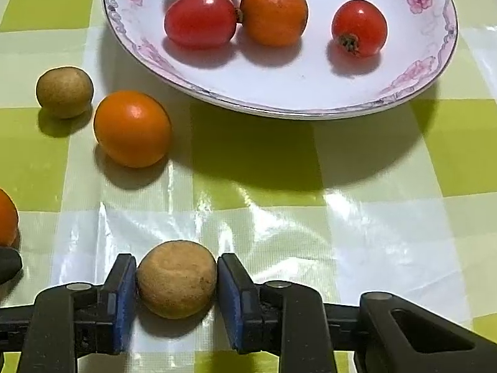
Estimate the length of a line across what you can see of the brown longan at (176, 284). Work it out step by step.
Real size ≈ 2.6 cm
Edges: (176, 240), (176, 320)
Apparent size = 320 − 240 = 80 px
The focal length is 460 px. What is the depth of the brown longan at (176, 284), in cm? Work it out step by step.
Depth = focal length × real size / apparent size = 460 × 2.6 / 80 = 14.9 cm
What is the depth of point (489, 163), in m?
0.19
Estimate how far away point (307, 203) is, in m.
0.18
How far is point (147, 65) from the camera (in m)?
0.19
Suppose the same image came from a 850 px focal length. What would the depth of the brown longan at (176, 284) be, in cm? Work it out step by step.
Depth = focal length × real size / apparent size = 850 × 2.6 / 80 = 27.6 cm
